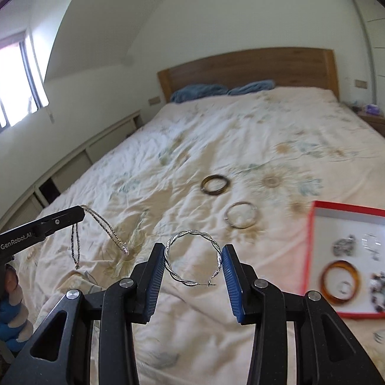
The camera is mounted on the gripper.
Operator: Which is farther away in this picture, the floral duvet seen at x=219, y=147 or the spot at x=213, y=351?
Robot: The floral duvet seen at x=219, y=147.
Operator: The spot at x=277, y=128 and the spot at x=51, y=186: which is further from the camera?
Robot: The spot at x=51, y=186.
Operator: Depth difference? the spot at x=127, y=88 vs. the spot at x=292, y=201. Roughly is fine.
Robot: 160 centimetres.
